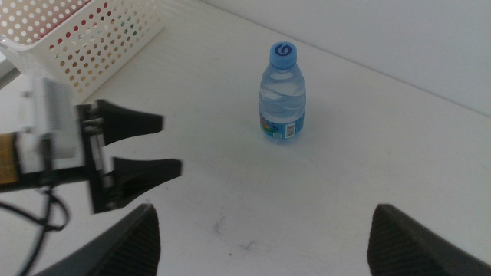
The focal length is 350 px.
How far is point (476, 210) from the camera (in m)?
0.454
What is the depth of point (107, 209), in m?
0.310
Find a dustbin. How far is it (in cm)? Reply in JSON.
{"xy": [91, 46], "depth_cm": 54.1}
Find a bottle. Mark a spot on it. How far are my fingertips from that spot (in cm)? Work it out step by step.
Where the fingertips would meet: at (264, 229), depth ≈ 11.9 cm
Bottle: at (283, 96), depth ≈ 43.0 cm
Forward = object depth - fingertip depth = 43.0 - 11.9 = 31.1 cm
Right of the fingertips ≈ 4.0 cm
Down from the fingertips ≈ -8.2 cm
Distance = √(forward² + right² + down²) = √(31.1² + 4.0² + (-8.2)²) = 32.4 cm
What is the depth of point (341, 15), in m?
0.559
